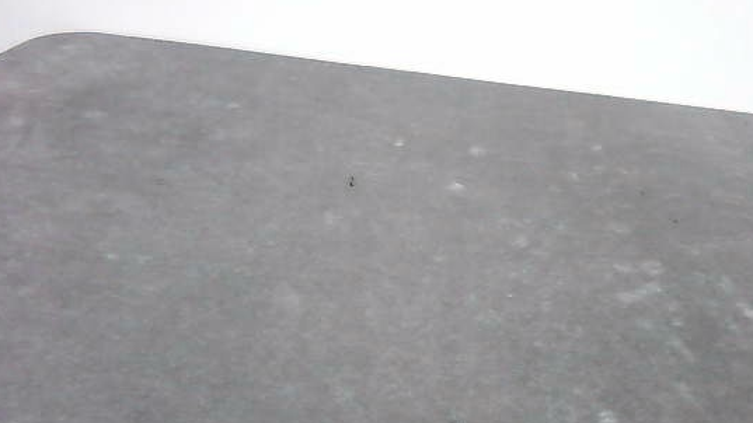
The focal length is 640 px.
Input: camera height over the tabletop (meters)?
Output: 0.205
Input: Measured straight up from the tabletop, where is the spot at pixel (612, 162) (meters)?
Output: 0.000
